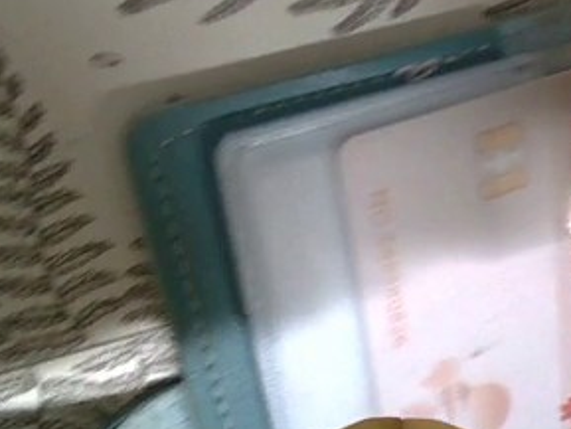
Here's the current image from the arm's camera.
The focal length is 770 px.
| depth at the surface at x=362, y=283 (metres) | 0.116 |
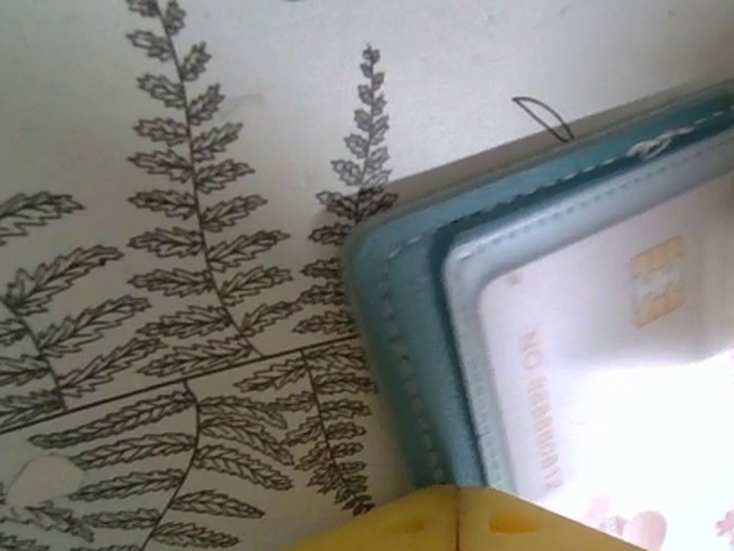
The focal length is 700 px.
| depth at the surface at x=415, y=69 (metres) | 0.076 |
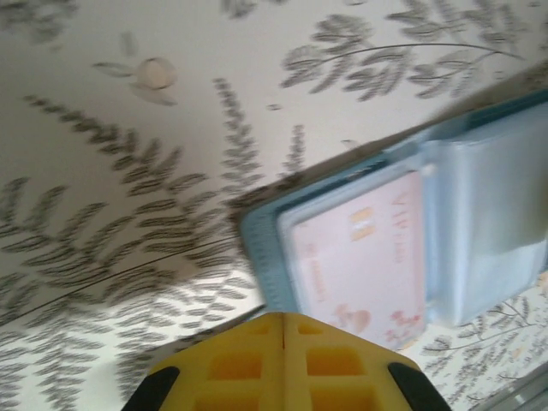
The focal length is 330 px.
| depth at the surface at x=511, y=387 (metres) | 0.266 |
